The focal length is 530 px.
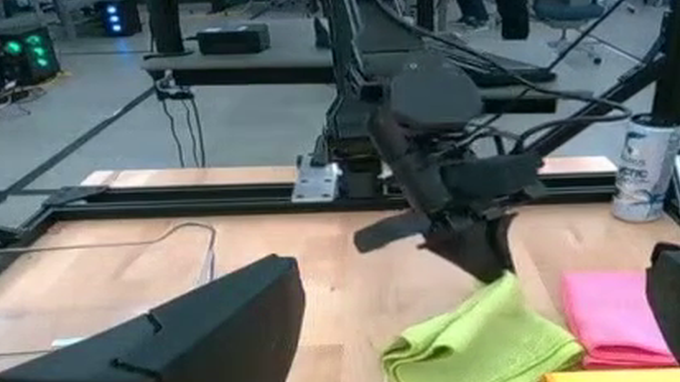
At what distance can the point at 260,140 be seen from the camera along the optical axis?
2.667 meters

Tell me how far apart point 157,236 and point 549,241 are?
466 mm

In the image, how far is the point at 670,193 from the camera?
0.598m

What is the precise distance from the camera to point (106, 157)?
275.0cm

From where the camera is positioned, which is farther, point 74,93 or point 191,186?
point 74,93

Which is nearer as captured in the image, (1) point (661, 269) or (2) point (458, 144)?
(1) point (661, 269)

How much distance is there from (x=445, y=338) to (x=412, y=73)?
210mm

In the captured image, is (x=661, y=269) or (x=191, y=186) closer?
(x=661, y=269)

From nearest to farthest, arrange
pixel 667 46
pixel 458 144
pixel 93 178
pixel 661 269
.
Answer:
pixel 661 269 → pixel 458 144 → pixel 667 46 → pixel 93 178

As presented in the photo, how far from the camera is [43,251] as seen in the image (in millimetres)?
662

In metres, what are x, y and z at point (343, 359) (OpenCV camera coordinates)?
(0.004, 0.146, 0.466)

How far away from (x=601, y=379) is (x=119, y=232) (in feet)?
1.843

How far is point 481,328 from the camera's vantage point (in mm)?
442

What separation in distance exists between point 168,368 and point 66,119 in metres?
3.656

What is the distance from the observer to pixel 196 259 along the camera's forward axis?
0.624 meters

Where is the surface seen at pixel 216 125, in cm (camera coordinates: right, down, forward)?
(-63.6, -34.3, 289.3)

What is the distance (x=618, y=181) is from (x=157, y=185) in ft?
2.056

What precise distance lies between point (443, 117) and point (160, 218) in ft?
1.514

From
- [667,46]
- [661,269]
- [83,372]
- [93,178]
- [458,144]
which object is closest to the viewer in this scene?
[83,372]

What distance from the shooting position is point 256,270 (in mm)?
96

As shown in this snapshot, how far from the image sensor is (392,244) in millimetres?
613

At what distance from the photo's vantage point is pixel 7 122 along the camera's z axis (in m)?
3.349

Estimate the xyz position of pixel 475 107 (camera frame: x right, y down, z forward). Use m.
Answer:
(0.098, -0.060, 0.376)
